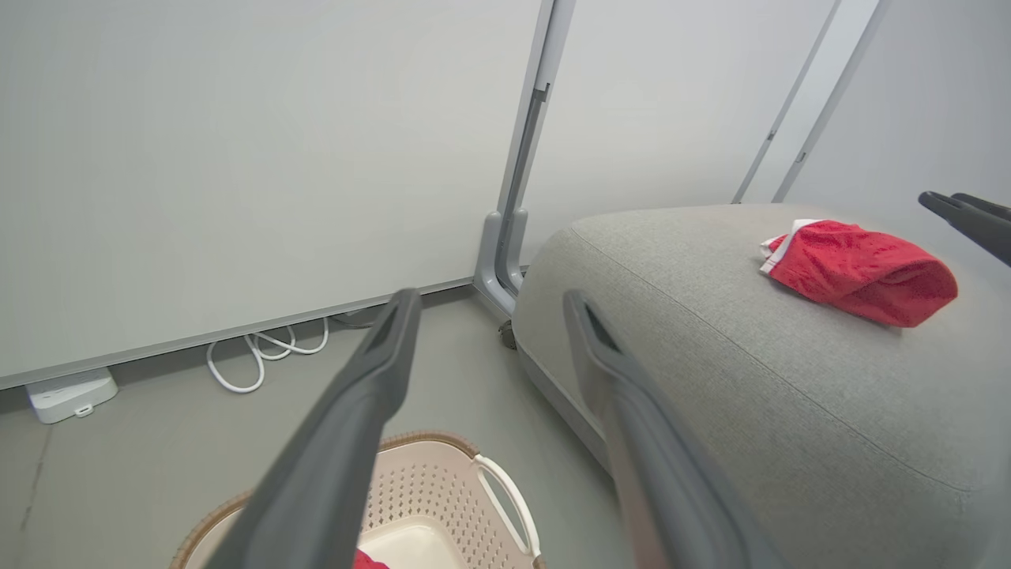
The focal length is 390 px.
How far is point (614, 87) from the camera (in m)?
0.826
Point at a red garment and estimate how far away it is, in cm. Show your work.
Location: (861, 273)
Endpoints: (849, 312), (875, 232)
Apparent span = sqrt((875 - 849)^2 + (312 - 232)^2) = 84 px
True span: about 9.5 cm
Distance from the camera = focal length * true span / apparent span = 390 * 9.5 / 84 = 44.1 cm
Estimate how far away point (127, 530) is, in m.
0.419
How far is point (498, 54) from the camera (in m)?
0.639
